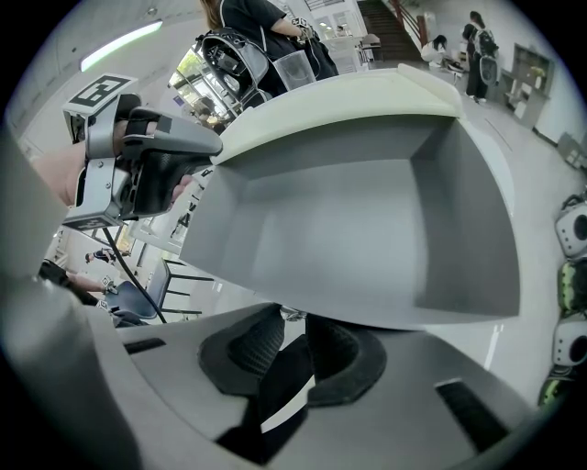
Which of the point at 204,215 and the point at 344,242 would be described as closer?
the point at 344,242

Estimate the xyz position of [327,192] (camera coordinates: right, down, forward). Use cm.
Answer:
(3.2, -4.0, 12.9)

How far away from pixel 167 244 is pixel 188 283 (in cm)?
83.7

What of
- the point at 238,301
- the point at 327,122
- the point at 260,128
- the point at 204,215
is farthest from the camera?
the point at 238,301

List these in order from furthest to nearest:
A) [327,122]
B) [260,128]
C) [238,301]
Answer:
[238,301]
[260,128]
[327,122]

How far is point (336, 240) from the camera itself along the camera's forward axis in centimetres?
11.2

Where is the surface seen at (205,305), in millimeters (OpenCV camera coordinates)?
(-834, 674, 1080)

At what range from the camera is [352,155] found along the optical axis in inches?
4.71

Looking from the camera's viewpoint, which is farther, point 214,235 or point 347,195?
point 214,235

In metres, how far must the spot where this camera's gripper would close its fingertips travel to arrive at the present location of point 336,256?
0.053

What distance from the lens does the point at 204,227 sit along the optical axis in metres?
0.146

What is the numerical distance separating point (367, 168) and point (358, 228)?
6.2 cm

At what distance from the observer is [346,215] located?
0.114 m

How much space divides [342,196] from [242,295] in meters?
1.121

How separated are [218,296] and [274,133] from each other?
1.331 m

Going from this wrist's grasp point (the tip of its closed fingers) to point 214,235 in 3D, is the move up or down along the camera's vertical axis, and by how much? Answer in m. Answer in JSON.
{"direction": "up", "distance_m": 0.050}

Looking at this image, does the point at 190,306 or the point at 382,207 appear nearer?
the point at 382,207

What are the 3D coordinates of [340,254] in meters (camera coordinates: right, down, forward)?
(0.037, 0.017, 0.107)

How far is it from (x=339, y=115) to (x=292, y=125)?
0.037 m

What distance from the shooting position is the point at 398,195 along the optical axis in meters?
0.097

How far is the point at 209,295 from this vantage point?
1106 mm

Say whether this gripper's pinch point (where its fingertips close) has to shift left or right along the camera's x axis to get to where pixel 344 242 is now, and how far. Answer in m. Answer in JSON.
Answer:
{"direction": "right", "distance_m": 0.047}

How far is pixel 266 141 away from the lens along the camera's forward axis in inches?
4.24

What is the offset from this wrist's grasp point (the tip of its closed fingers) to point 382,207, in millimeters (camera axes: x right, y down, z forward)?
(79, -74, -5)

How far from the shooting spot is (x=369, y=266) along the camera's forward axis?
95 millimetres

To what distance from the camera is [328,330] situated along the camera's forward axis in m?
0.075

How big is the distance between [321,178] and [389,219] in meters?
0.077
